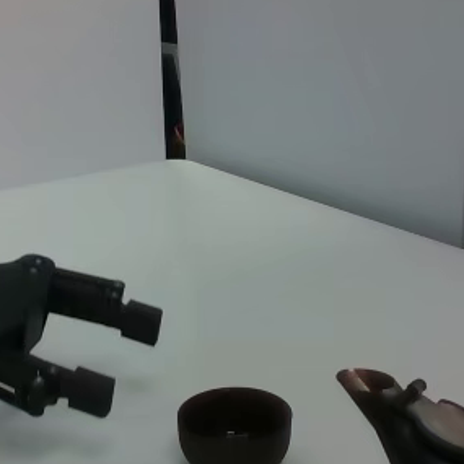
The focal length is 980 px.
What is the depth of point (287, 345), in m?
0.580
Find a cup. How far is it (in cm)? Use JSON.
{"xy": [238, 433], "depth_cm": 45.9}
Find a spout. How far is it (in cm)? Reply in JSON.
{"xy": [402, 414], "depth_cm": 31.2}
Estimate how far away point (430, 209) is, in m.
0.752
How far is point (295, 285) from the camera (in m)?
0.672
